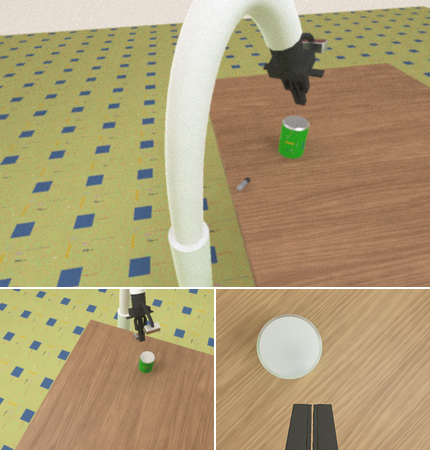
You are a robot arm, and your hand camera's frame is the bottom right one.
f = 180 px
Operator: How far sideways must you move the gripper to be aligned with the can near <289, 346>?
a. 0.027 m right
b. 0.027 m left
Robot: b.
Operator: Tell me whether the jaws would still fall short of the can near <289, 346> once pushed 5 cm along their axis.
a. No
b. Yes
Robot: b.
